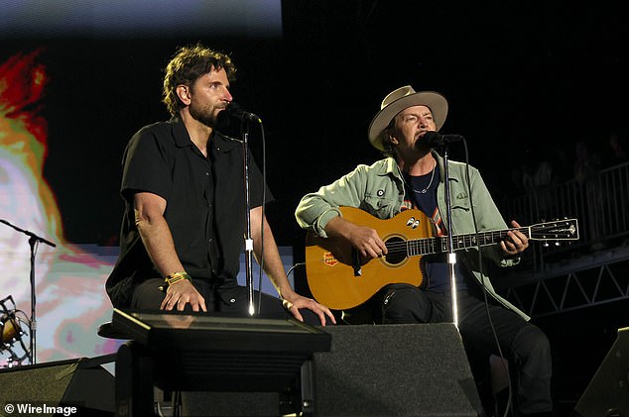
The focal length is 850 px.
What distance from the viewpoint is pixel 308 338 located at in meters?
2.08

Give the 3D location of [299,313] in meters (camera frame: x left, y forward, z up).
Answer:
(0.06, 3.32, -0.41)

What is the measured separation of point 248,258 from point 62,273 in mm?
3000

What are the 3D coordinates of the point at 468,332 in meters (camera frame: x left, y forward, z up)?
(-0.73, 4.06, -0.59)

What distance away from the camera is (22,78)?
6293 mm

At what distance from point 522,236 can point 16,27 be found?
414 cm

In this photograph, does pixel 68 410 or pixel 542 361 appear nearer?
pixel 68 410

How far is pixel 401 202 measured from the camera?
454 cm

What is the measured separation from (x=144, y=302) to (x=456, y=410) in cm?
131

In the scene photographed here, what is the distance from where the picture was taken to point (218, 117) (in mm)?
3816

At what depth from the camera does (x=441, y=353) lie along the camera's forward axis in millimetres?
2850

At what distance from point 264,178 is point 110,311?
280cm

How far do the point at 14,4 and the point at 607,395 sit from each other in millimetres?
5190

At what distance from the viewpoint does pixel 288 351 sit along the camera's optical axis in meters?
2.07

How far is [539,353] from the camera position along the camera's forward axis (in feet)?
12.3

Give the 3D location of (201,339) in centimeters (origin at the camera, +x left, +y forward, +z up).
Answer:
(26, 200, -31)

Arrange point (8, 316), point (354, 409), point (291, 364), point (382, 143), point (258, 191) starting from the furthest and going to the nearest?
1. point (8, 316)
2. point (382, 143)
3. point (258, 191)
4. point (354, 409)
5. point (291, 364)

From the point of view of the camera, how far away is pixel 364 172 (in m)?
4.61

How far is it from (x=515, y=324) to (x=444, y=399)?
1231mm

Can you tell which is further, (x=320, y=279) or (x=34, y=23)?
(x=34, y=23)

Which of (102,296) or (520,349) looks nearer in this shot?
(520,349)

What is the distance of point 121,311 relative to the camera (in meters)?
2.13

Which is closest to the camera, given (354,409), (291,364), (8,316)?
(291,364)
